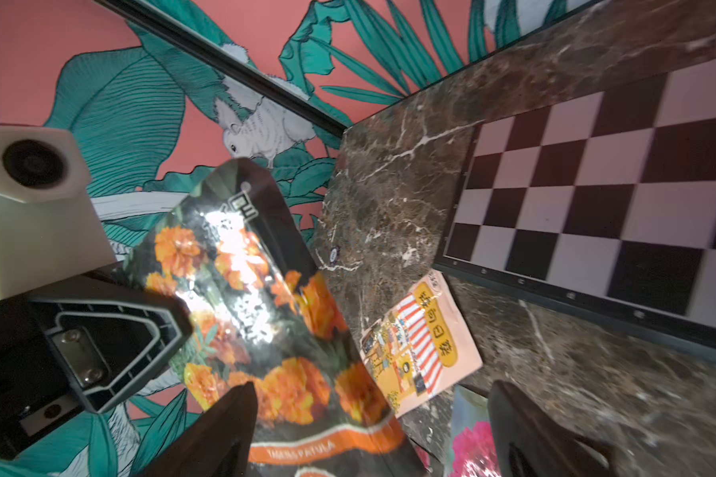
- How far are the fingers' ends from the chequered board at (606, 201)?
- 18 cm.
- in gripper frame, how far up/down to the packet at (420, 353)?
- Down by 14 cm.
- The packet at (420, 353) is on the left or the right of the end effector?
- Right.
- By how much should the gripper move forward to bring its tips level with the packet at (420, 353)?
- 15 cm.
